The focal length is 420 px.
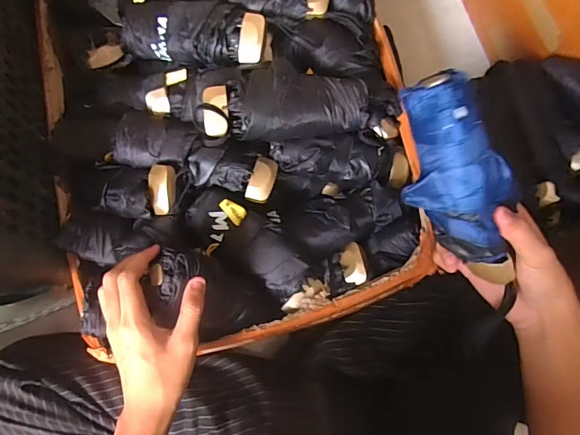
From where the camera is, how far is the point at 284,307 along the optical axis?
457 millimetres

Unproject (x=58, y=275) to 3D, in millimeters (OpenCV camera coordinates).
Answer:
(-258, 65, 452)

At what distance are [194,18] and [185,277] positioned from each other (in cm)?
29.6

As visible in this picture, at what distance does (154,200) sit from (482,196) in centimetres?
30.4

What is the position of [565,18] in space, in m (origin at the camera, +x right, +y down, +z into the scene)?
(0.341, -0.246, 0.547)

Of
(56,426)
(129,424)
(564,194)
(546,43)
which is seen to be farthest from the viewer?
(546,43)

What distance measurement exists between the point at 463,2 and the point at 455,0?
0.013 meters

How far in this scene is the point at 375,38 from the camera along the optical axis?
20.84 inches

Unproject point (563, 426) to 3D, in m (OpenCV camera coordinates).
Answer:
(0.217, 0.167, 0.334)

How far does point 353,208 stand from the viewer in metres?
0.486

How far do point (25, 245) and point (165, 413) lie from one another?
8.72 inches

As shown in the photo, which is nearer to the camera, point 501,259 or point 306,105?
point 501,259

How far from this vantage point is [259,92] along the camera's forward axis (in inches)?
16.96

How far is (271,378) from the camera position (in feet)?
1.663

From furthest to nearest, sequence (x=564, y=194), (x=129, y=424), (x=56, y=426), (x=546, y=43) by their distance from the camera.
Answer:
(x=546, y=43) → (x=564, y=194) → (x=56, y=426) → (x=129, y=424)

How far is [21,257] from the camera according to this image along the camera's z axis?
398 mm

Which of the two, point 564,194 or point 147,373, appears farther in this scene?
point 564,194

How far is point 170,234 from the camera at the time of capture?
437mm

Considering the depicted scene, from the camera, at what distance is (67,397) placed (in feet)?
1.457

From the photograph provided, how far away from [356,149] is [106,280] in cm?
29.9

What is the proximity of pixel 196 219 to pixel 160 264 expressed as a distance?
8.6 cm

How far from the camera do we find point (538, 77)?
0.538 meters

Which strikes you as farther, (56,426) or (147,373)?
(56,426)
